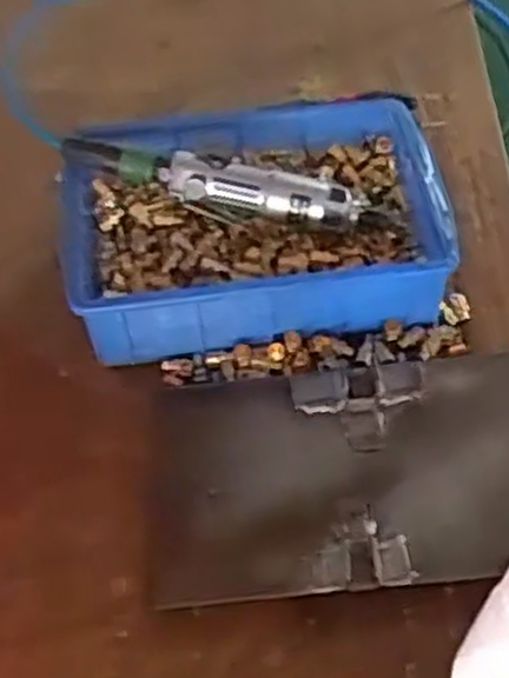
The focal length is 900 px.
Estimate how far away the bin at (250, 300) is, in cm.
74.8
